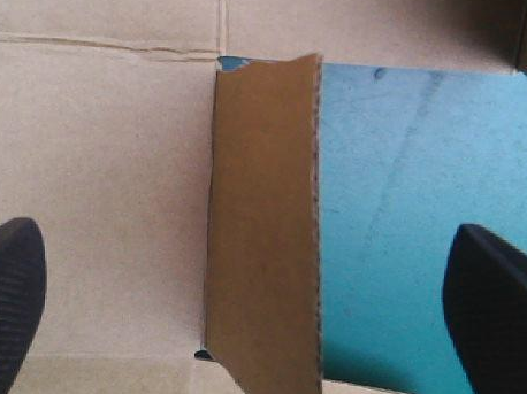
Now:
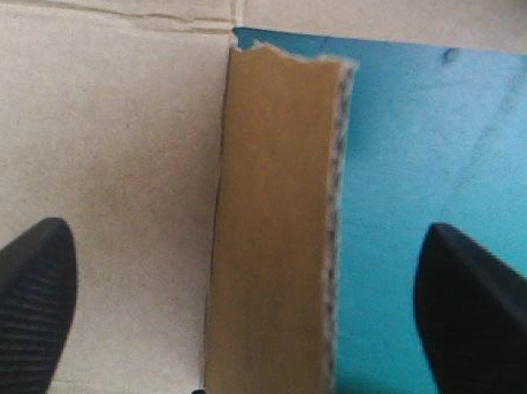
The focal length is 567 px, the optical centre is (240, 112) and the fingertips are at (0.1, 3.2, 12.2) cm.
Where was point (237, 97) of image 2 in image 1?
[225, 106]
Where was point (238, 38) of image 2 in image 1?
[222, 64]
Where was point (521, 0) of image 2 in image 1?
[426, 31]
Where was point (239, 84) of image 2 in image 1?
[226, 95]
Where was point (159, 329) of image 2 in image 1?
[166, 301]
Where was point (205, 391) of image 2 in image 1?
[207, 351]
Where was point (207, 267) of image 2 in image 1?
[204, 246]
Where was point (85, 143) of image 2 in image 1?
[103, 151]
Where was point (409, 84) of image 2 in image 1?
[351, 96]
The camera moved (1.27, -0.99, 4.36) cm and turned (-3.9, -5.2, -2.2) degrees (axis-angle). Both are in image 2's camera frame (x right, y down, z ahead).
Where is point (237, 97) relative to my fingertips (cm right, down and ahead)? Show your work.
Same point in image 1: (225, 106)
Lens distortion: small
Corrected for the turn = (225, 106) rotated by (3.9, 5.2, 2.2) degrees = (278, 68)
Disparity in x = 278 - 237 = 41 px
Pixels from centre = 278 - 240 = 38 px
Depth = (focal length * move right - pixels from centre * move ahead) / disparity = (567 * 1.27 - 38 * 4.36) / 41 = (720.09 - 165.68) / 41 = 554.41 / 41 = 13.5 cm
Right of the camera = (x - centre x) * depth / focal length = (237 - 240) * 13.5 / 567 = -0.1 cm
Down from the camera = (y - centre y) * depth / focal length = (97 - 112) * 13.5 / 567 = -0.4 cm
From the fingertips = (right, down, depth) - fingertips = (-0.1, -0.4, 13.5) - (0.1, 3.2, 12.2) = (-0.2, -3.6, 1.3) cm
Is that point where the fingertips would close? no
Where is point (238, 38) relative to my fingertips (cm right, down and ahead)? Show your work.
Same point in image 1: (222, 64)
Lens distortion: small
Corrected for the turn = (222, 64) rotated by (3.9, 5.2, 2.2) degrees = (276, 25)
Disparity in x = 276 - 238 = 38 px
Pixels from centre = 276 - 240 = 36 px
Depth = (focal length * move right - pixels from centre * move ahead) / disparity = (567 * 1.27 - 36 * 4.36) / 38 = (720.09 - 156.96) / 38 = 563.13 / 38 = 14.8 cm
Right of the camera = (x - centre x) * depth / focal length = (238 - 240) * 14.8 / 567 = -0.1 cm
Down from the camera = (y - centre y) * depth / focal length = (38 - 112) * 14.8 / 567 = -1.9 cm
From the fingertips = (right, down, depth) - fingertips = (-0.1, -1.9, 14.8) - (0.1, 3.2, 12.2) = (-0.2, -5.1, 2.6) cm
Is that point where the fingertips would close? no
